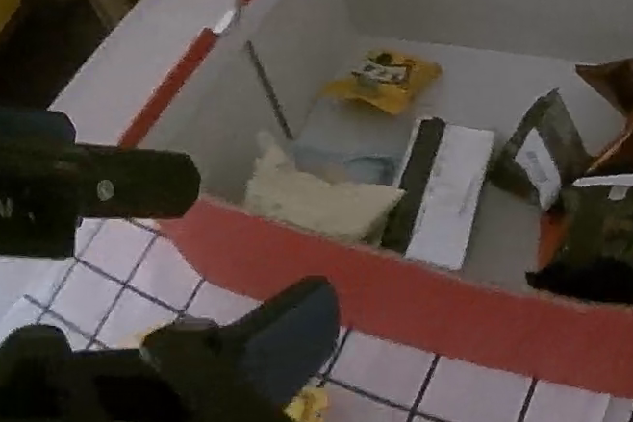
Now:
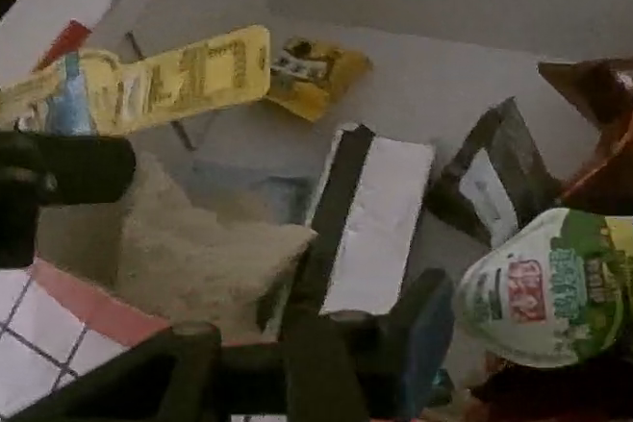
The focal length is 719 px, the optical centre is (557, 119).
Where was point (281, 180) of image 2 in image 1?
[370, 158]
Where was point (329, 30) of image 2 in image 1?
[405, 43]
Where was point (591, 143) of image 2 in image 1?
[617, 125]
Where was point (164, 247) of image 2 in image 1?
[283, 202]
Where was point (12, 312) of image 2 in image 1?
[132, 272]
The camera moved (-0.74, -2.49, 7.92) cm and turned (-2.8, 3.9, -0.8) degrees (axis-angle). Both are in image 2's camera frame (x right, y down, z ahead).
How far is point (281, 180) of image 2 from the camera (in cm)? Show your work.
In image 1: (370, 158)
Lens distortion: too large to triangulate
Depth ≈ 29.6 cm
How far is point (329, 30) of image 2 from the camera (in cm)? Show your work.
In image 1: (405, 43)
Lens distortion: too large to triangulate
Depth ≈ 37.3 cm
